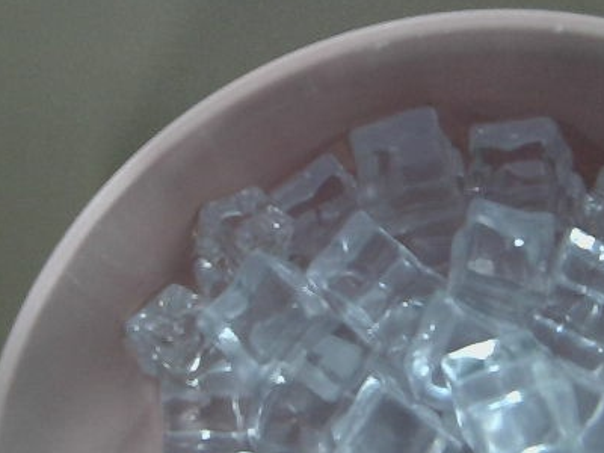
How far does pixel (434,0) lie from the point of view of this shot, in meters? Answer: The depth is 0.221 m.
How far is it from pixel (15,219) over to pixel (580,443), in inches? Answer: That's roughly 7.1 in.
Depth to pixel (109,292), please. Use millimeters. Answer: Roughly 156 mm.
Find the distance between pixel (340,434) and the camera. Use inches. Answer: Pixel (340,434) sits about 6.9 in away.
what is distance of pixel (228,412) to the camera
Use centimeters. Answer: 18.1 cm or so.
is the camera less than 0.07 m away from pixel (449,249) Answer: nope
